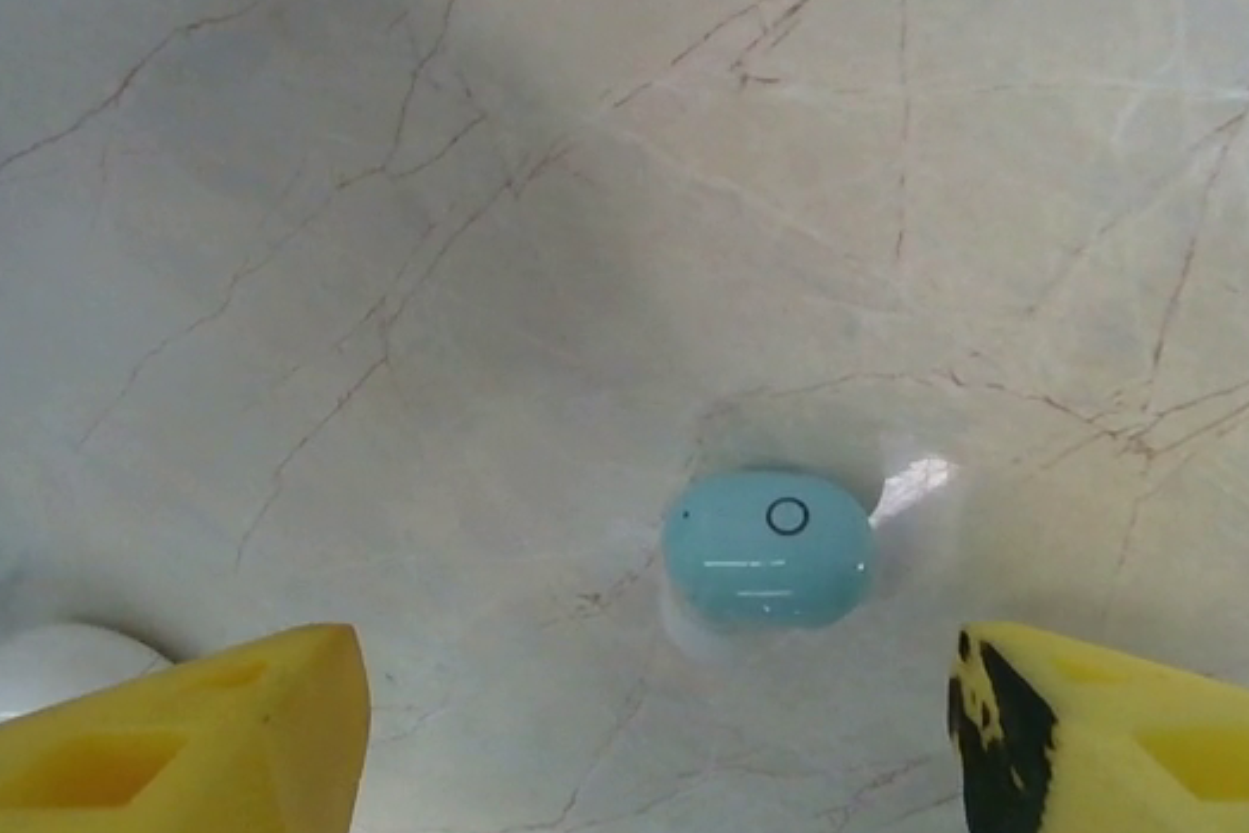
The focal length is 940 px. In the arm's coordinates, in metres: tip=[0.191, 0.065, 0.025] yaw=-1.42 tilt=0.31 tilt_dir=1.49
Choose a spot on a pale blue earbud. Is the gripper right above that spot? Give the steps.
Pale blue earbud: at (767, 550)
Where the gripper would land: (676, 620)
Gap right in the picture ≈ 0.010 m
Gap up in the picture ≈ 0.010 m
Picture right, in the arm's axes = (cos(yaw), sin(yaw)) = (cos(-1.42), sin(-1.42)) = (0.150, -0.989)
Picture up, in the arm's axes = (-sin(yaw), cos(yaw)) = (0.989, 0.150)
Move = gap right × picture right + gap up × picture up = 0.010 × (0.150, -0.989) + 0.010 × (0.989, 0.150) = (0.011, -0.008) m
Target = tip + move = (0.191, 0.065) + (0.011, -0.008) = (0.202, 0.057) m
Length of the move = √(0.011² + (-0.008)²) = 0.014 m
Lined up (within 0.02 m)? 0.014 < 0.02, so yes
